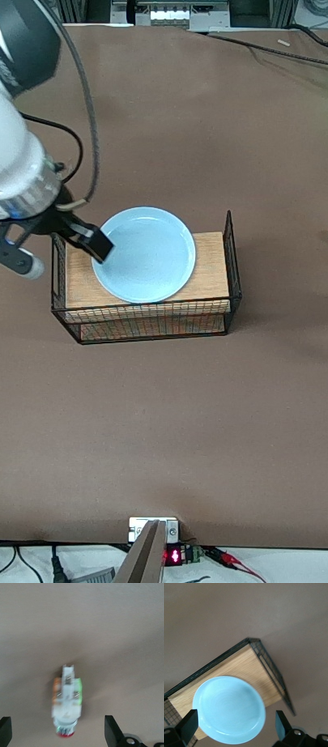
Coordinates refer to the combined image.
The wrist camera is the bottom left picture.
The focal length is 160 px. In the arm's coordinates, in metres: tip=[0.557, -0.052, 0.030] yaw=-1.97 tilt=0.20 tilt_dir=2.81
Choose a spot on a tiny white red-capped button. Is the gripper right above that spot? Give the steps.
Tiny white red-capped button: pixel (66, 703)
Going straight down, the gripper lands at: (59, 714)
Offset right in the image ≈ 0.008 m
Offset up in the image ≈ 0.013 m
Image right, in the arm's axes = (cos(yaw), sin(yaw)) = (cos(-1.97), sin(-1.97)) = (-0.389, -0.921)
Image up, in the arm's axes = (-sin(yaw), cos(yaw)) = (0.921, -0.389)
Move = offset right * image right + offset up * image up = 0.008 * (-0.389, -0.921) + 0.013 * (0.921, -0.389) = (0.009, -0.012) m
Target = tip + move = (0.557, -0.052) + (0.009, -0.012) = (0.566, -0.064) m
Distance to move = sqrt(0.009^2 + (-0.012)^2) = 0.015 m
Lined up (within 0.02 m)? 0.015 < 0.02, so yes
